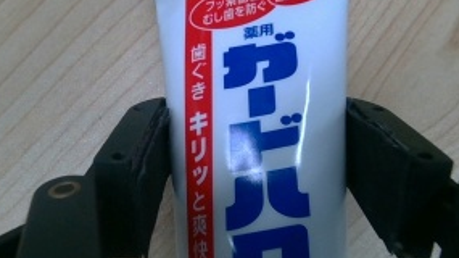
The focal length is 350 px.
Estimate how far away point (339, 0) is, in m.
0.09
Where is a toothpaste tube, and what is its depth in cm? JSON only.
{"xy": [253, 28], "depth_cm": 9.4}
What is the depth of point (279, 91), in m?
0.09
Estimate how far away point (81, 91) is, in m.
0.12
